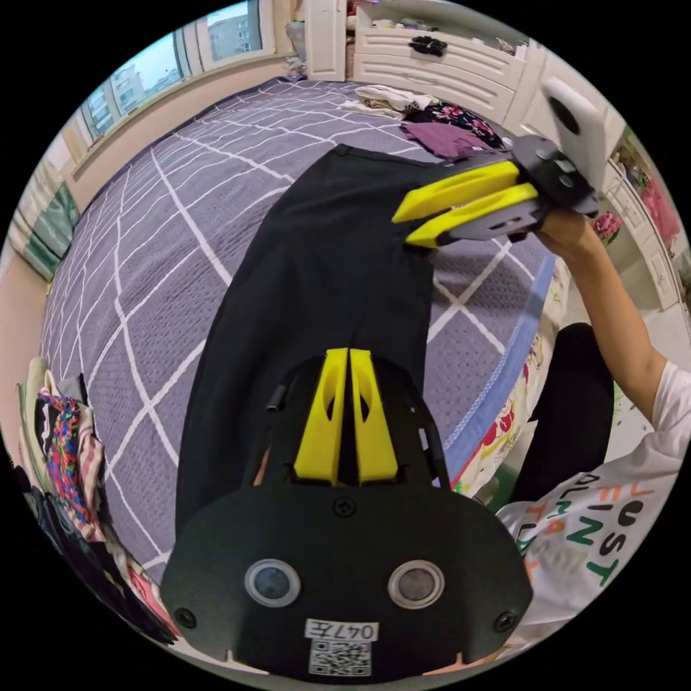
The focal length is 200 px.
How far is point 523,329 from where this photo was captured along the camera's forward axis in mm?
250

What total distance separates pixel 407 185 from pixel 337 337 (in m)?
0.325

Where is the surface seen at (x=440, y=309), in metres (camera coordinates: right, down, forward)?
(0.123, -0.056, 0.250)

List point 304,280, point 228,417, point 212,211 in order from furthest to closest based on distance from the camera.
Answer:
point 212,211 → point 304,280 → point 228,417

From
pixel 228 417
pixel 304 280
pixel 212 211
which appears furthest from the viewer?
pixel 212 211

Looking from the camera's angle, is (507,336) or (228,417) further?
(507,336)

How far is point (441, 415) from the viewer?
0.701 feet

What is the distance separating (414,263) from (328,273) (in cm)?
11.7

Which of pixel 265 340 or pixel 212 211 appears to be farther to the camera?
pixel 212 211

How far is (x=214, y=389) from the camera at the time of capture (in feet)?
0.637

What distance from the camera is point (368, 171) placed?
304 mm

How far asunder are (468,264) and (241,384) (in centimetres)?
36.3

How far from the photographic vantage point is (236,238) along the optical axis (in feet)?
0.885

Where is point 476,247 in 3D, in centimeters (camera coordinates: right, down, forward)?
(22.7, -18.4, 29.0)

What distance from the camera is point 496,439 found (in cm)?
21.7

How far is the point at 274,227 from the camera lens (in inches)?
9.88

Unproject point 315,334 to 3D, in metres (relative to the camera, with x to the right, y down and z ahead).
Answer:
(-0.037, -0.019, 0.227)

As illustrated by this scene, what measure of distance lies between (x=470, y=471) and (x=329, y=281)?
30.2 centimetres

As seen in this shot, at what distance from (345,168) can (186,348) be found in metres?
0.422

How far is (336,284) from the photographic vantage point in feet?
0.794

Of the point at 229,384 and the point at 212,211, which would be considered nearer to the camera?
the point at 229,384

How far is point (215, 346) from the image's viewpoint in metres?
0.211

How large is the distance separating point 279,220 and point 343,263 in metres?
0.127
